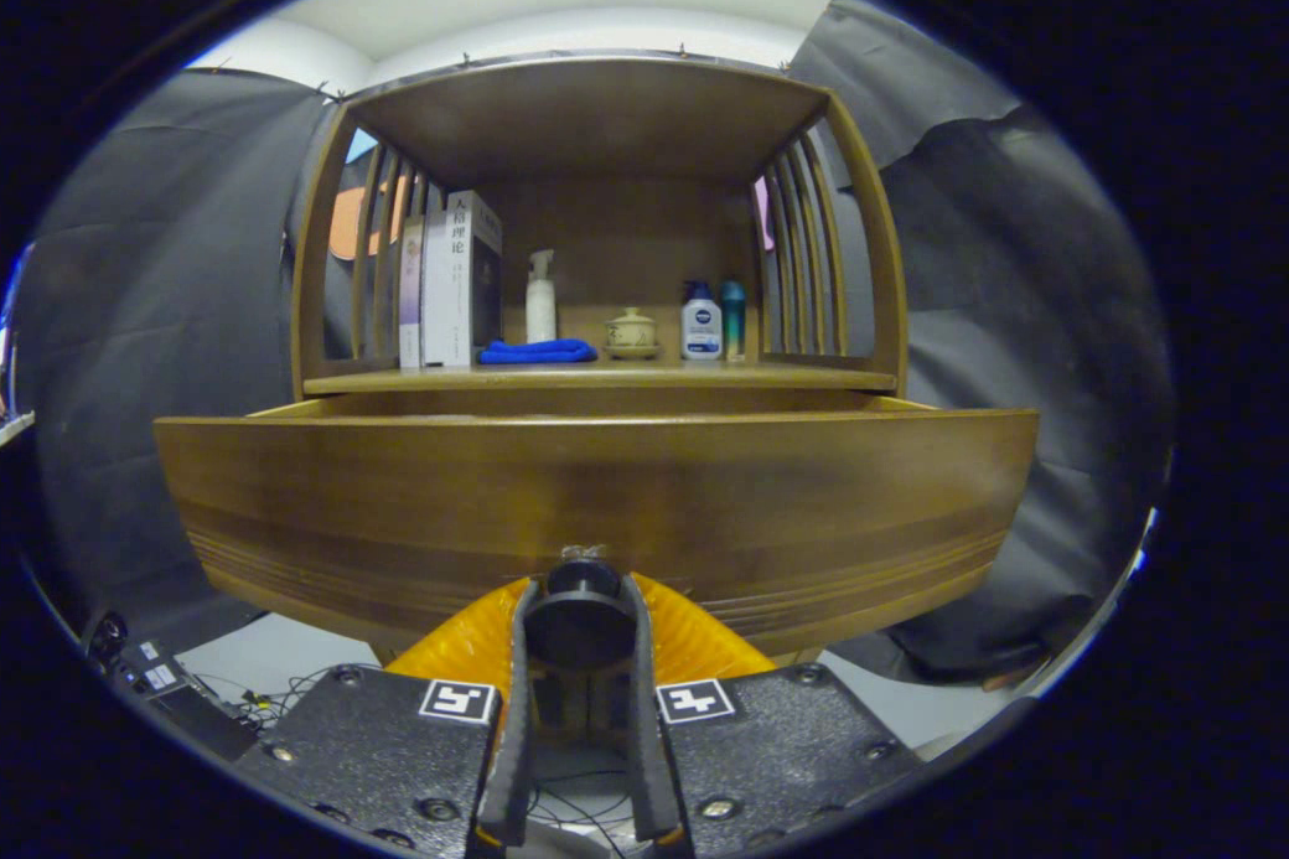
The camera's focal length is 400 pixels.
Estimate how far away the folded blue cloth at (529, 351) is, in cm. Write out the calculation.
Physical span ≈ 13.9 cm
Edges: (482, 353), (595, 350)
Apparent span = sqrt((595 - 482)^2 + (353 - 350)^2) = 113 px
Distance = focal length * physical span / apparent span = 400 * 13.9 / 113 = 49.2 cm
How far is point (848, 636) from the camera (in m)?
0.14
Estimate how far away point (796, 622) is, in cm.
13.7
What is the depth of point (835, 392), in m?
0.28
